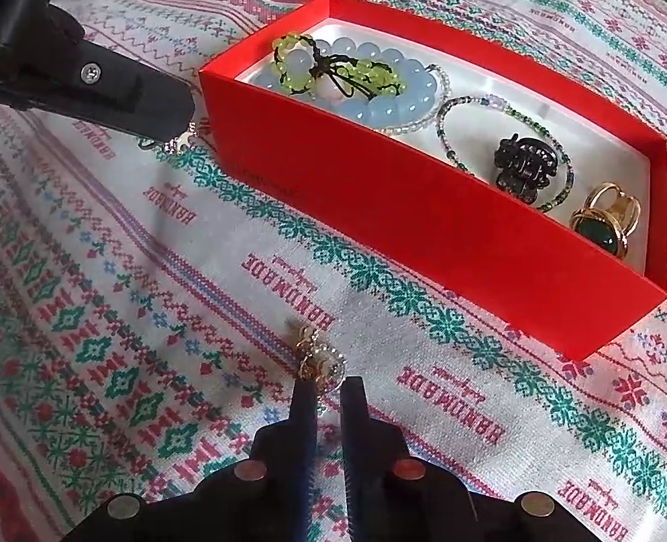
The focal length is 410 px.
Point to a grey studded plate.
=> I can't answer that: there isn't a grey studded plate in the photo.
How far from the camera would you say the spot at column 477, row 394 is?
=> 12cm.
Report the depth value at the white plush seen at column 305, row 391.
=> I can't see the white plush here.
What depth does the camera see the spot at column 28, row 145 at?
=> 18cm.
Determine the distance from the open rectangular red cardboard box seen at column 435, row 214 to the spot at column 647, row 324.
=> 12cm.
